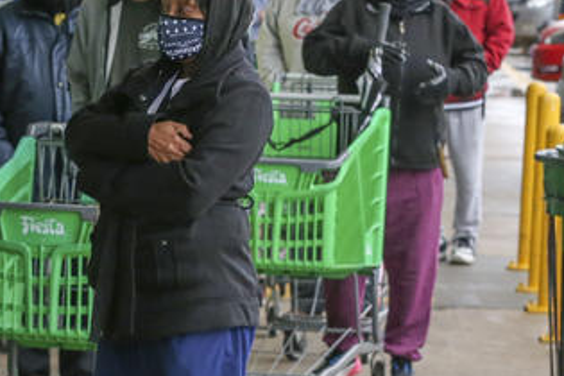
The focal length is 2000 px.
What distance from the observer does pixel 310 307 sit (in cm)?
1003

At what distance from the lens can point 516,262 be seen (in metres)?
12.5

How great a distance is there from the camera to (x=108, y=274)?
5.18m

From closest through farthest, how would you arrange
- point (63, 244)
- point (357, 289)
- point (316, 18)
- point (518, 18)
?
1. point (63, 244)
2. point (357, 289)
3. point (316, 18)
4. point (518, 18)

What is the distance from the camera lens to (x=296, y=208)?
7855 millimetres

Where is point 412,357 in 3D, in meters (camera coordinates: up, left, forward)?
(-0.74, -0.57, 8.85)

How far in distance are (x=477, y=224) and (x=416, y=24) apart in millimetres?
3857

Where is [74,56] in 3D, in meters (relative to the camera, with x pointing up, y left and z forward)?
(0.48, 0.76, 7.34)

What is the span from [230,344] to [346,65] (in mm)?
3796

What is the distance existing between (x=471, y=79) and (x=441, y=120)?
0.22 meters

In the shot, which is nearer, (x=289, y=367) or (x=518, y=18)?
(x=289, y=367)

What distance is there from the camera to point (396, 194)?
346 inches

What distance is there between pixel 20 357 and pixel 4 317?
189 centimetres

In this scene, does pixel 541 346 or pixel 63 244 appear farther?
pixel 541 346

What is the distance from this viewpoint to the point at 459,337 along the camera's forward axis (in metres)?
10.2

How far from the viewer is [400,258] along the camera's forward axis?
8.83m

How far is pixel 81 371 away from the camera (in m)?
8.14

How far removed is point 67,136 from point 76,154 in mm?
90

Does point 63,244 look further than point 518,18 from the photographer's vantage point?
No

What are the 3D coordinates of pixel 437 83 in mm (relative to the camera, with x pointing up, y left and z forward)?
(455, -676, 8750)

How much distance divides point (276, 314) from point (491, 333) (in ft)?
4.32

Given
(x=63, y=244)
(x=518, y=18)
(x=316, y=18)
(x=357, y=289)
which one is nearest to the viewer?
(x=63, y=244)

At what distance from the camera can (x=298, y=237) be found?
7855 mm
